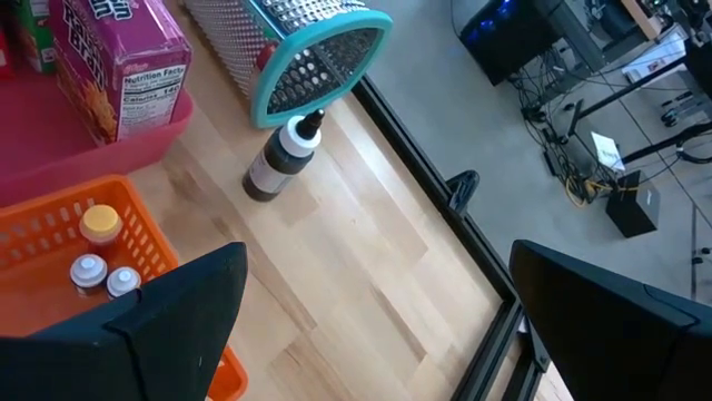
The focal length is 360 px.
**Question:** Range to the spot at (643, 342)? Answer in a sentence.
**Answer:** The spot at (643, 342) sits about 6.5cm away.

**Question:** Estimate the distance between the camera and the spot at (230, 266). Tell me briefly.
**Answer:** Roughly 9.3cm.

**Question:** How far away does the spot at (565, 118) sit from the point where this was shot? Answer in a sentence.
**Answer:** It's roughly 293.7cm from the lens.

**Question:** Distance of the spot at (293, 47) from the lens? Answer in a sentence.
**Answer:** Its depth is about 26.4cm.

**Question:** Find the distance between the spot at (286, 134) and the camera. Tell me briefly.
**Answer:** 25.6cm.

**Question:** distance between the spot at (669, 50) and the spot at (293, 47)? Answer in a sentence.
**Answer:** The distance is about 404.4cm.

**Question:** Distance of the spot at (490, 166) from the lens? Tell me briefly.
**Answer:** Looks like 217.9cm.

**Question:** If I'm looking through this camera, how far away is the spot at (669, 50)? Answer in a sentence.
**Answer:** That's 303.6cm.

